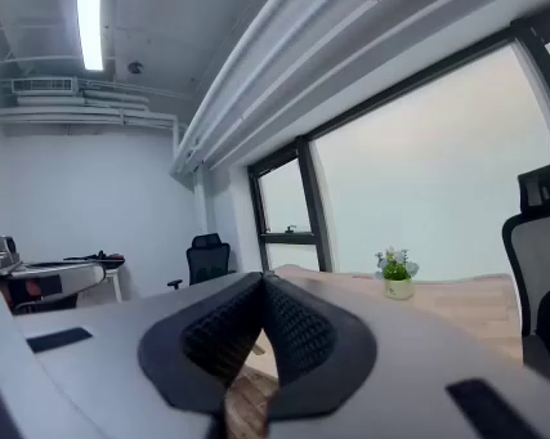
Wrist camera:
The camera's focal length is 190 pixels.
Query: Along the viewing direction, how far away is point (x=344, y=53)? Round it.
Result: About 83 centimeters.
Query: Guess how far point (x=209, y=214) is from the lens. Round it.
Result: About 267 centimeters.
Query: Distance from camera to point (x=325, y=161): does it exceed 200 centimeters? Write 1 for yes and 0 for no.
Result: 0
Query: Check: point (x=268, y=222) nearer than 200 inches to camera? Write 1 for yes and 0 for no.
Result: 1
